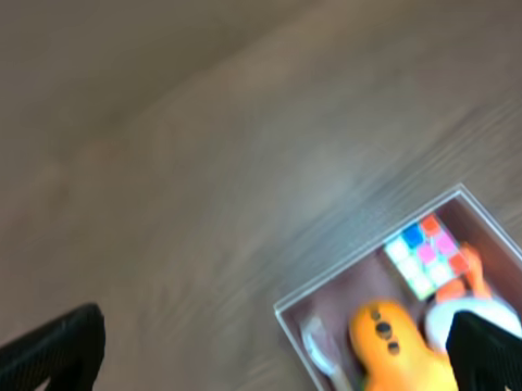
Is the fingertip distance to the orange toy near [406, 367] shorter than 42 centimetres? Answer yes or no.
yes
